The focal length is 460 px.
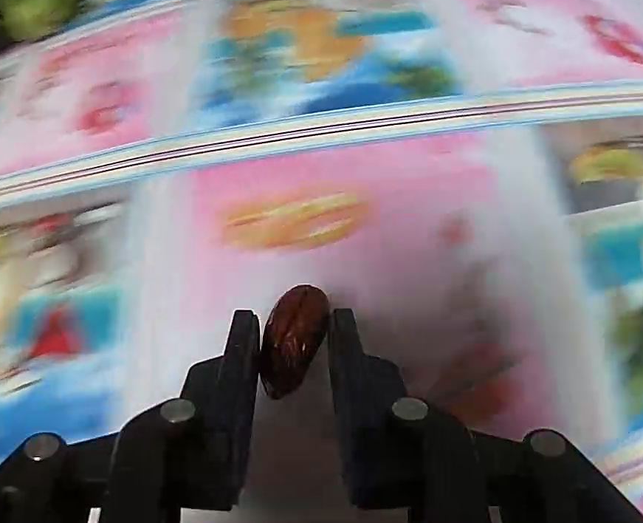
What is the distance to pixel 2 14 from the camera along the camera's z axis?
0.817ft

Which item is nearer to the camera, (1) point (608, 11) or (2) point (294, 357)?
(2) point (294, 357)

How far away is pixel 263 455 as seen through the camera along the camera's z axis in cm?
13.0

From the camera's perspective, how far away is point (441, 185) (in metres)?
0.17

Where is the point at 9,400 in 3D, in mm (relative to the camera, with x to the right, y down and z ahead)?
(-123, 61, 145)

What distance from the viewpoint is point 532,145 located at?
16.8cm

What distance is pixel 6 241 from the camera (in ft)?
0.60

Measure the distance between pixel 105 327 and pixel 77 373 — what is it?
0.02m

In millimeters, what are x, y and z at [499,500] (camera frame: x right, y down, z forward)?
(33, 45, 72)

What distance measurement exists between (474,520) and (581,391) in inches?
3.57

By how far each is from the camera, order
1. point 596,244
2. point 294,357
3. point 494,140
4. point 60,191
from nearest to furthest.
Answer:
point 294,357
point 596,244
point 494,140
point 60,191

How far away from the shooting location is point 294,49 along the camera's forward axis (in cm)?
21.7

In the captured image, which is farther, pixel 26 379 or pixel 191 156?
pixel 191 156

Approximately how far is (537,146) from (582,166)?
0.069 feet

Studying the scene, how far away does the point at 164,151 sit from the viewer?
0.19 meters

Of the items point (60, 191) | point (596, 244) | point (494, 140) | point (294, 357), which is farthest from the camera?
point (60, 191)

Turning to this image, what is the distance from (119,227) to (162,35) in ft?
0.47

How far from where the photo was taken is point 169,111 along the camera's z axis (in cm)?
20.7

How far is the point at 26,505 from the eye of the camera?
0.05 meters

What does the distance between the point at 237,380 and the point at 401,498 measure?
0.04 meters

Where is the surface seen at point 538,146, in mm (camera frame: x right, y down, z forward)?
(90, -45, 168)

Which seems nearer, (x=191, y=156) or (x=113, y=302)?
(x=113, y=302)

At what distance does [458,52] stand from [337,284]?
0.440ft
